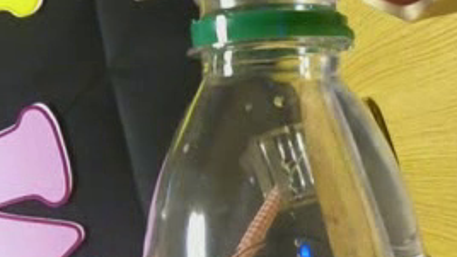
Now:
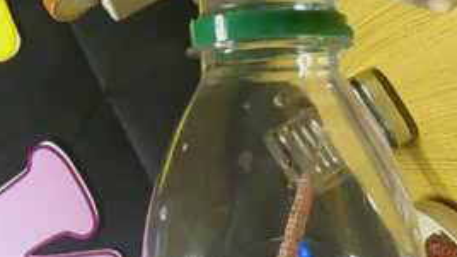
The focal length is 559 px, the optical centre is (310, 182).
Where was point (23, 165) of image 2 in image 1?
[11, 121]
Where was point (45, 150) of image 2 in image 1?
[36, 111]
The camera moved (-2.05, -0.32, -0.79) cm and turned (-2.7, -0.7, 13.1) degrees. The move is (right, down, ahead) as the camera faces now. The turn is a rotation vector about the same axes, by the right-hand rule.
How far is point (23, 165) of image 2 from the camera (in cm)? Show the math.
Same point in image 1: (11, 121)
Lens distortion: too large to triangulate
Depth ≈ 66.3 cm
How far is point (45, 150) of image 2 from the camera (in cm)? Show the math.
Same point in image 1: (36, 111)
Lens distortion: too large to triangulate
Depth ≈ 66.6 cm
